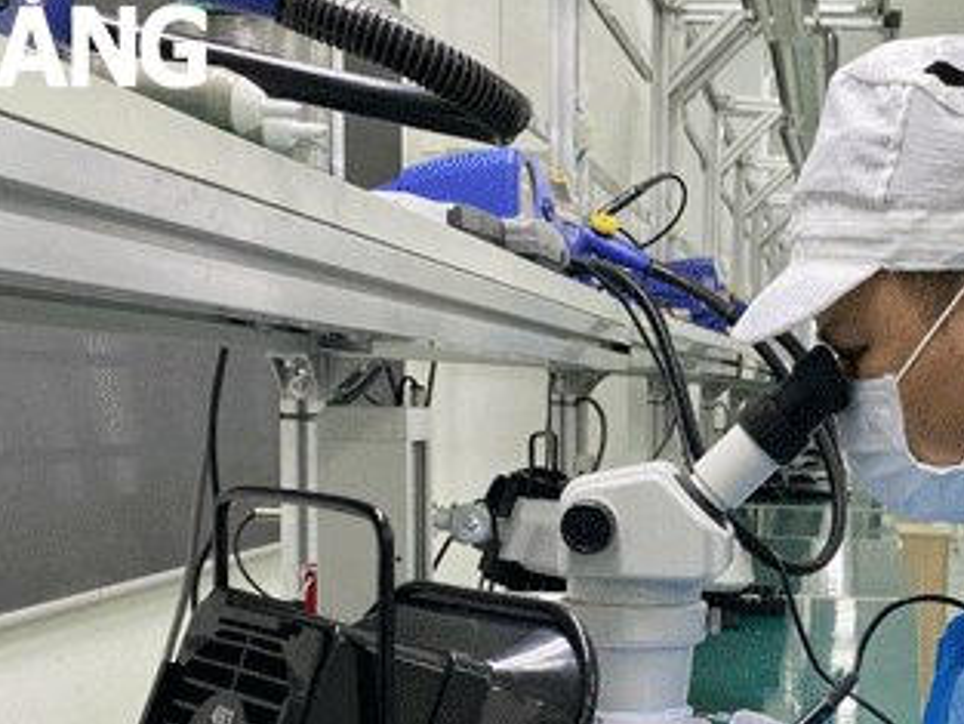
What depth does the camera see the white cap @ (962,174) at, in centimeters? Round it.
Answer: I'd say 124 centimeters.
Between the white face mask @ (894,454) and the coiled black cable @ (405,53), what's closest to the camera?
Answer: The coiled black cable is nearer the lens.
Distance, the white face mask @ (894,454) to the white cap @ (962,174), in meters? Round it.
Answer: That's roughly 0.20 meters.
